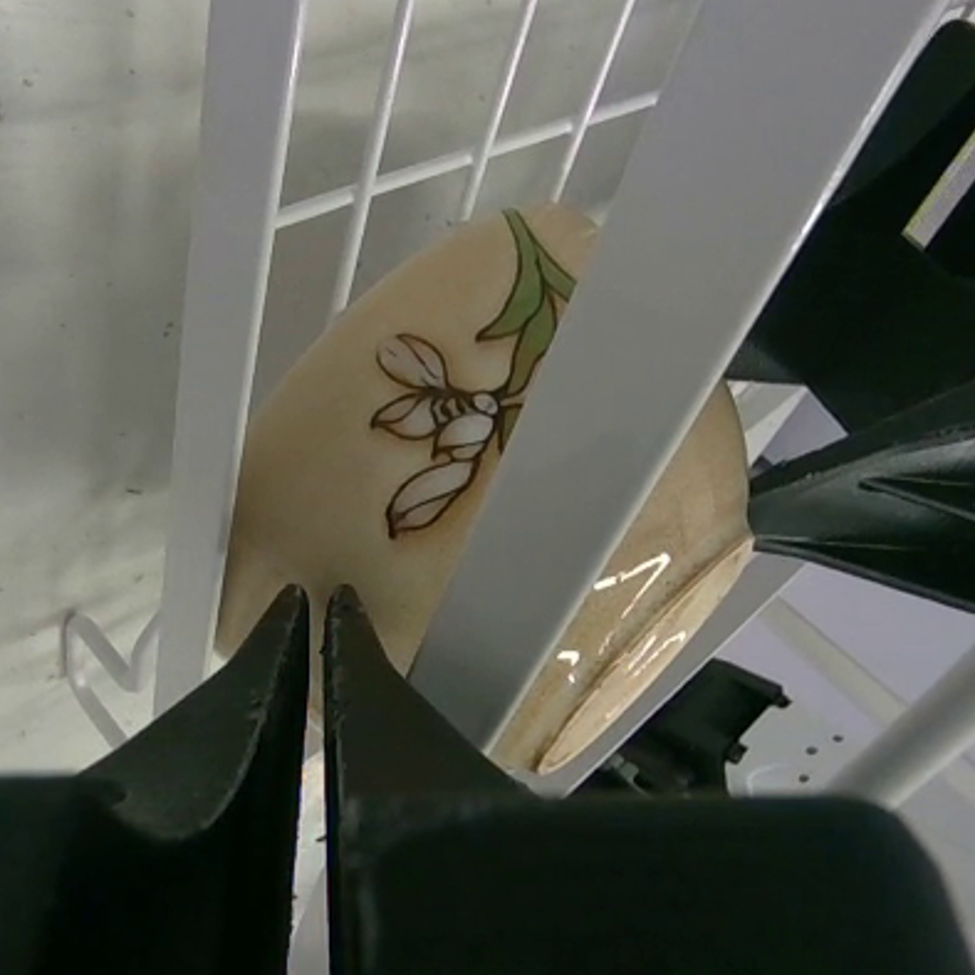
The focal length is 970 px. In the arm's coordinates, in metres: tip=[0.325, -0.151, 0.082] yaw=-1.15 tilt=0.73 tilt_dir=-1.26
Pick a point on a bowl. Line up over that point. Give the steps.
Bowl: at (384, 560)
Spot straight below the gripper: (218, 545)
Gap right in the image ≈ 0.014 m
Gap up in the image ≈ 0.009 m
Image right, in the arm's axes = (cos(yaw), sin(yaw)) = (cos(-1.15), sin(-1.15)) = (0.408, -0.913)
Image up, in the arm's axes = (-sin(yaw), cos(yaw)) = (0.913, 0.408)
Move = gap right * image right + gap up * image up = 0.014 * (0.408, -0.913) + 0.009 * (0.913, 0.408) = (0.014, -0.009) m
New position = tip + move = (0.325, -0.151) + (0.014, -0.009) = (0.339, -0.160) m
Distance to move = sqrt(0.014^2 + (-0.009)^2) = 0.017 m
Lined up before moving (within 0.02 m)? 0.017 < 0.02, so yes
